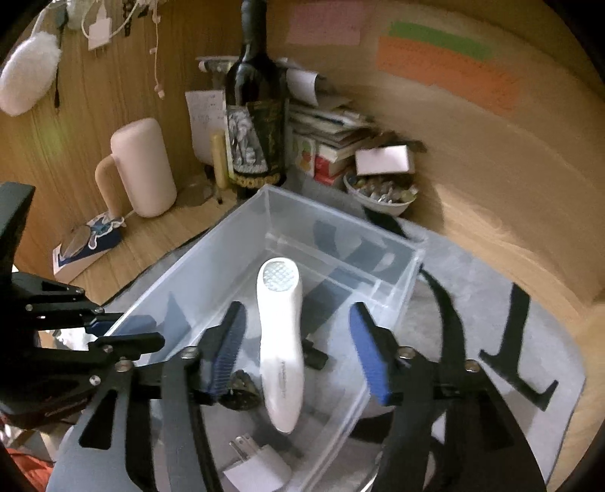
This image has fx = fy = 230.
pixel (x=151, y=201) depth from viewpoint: 307 mm.
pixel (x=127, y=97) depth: 226 mm.
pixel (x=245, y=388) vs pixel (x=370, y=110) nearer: Pixel (x=245, y=388).
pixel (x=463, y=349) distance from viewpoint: 184 mm.
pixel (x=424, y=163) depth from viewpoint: 298 mm.
